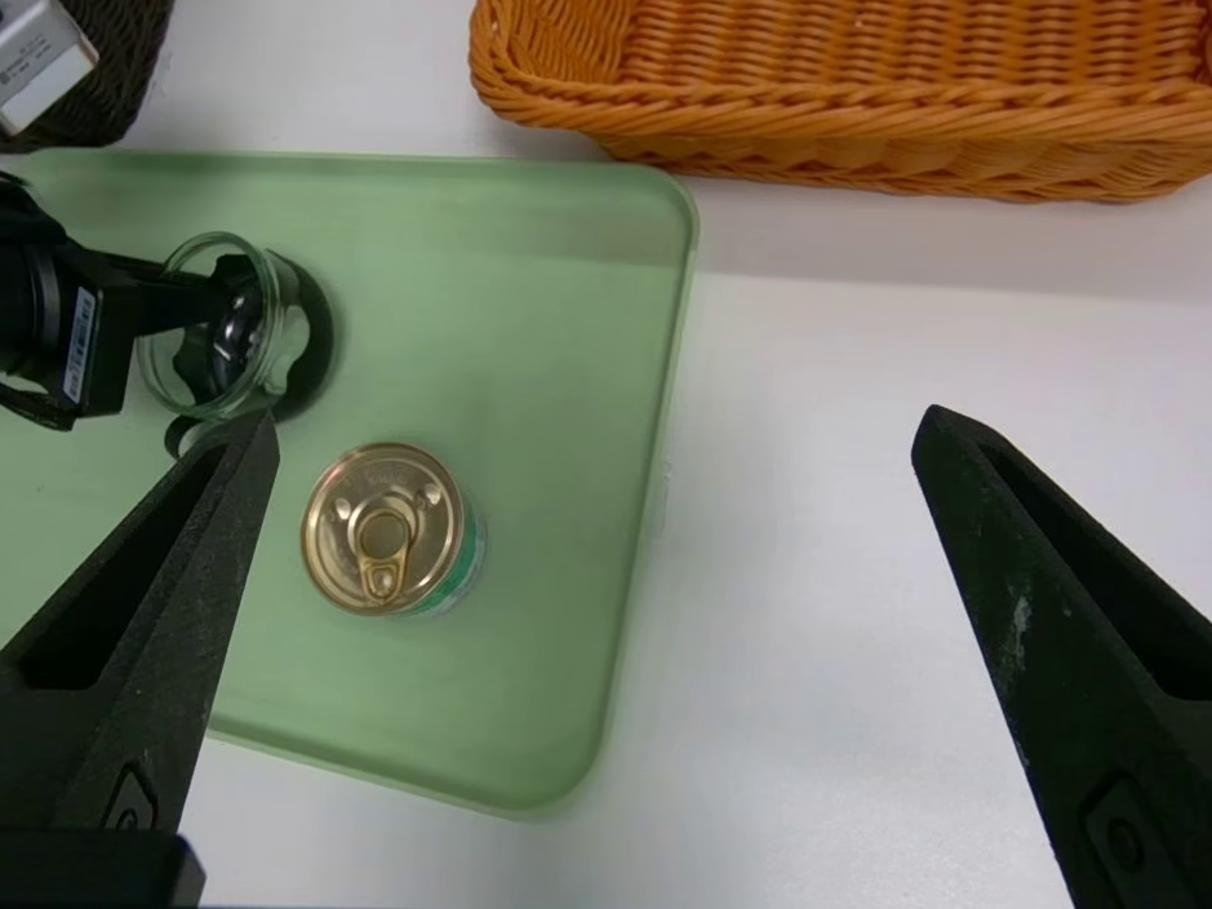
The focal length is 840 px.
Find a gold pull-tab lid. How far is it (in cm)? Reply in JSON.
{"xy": [385, 527], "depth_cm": 31.5}
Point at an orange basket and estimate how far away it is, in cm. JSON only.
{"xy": [986, 98], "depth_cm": 25.2}
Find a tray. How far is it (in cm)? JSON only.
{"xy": [498, 269], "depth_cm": 37.5}
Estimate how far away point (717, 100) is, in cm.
27.6
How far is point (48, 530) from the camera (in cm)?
39.2
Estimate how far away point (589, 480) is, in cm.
33.7
